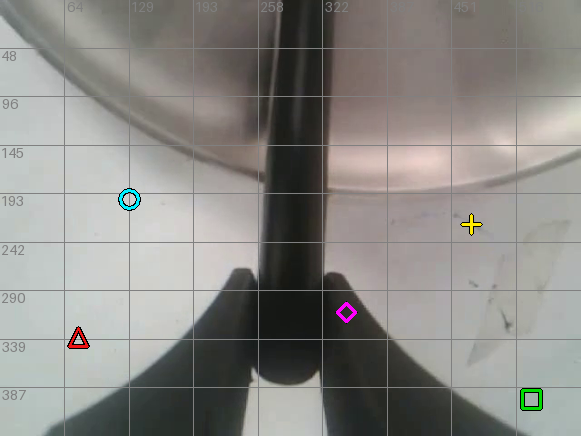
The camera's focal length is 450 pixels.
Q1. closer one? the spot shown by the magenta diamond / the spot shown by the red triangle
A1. spot shown by the magenta diamond

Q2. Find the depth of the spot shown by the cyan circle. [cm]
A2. 15.0

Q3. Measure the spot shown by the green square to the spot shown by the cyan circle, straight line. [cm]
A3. 16.8

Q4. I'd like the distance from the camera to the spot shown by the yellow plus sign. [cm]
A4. 15.5

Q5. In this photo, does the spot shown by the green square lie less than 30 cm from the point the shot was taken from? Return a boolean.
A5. true

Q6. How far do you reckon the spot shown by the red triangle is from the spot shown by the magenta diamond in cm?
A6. 11.3

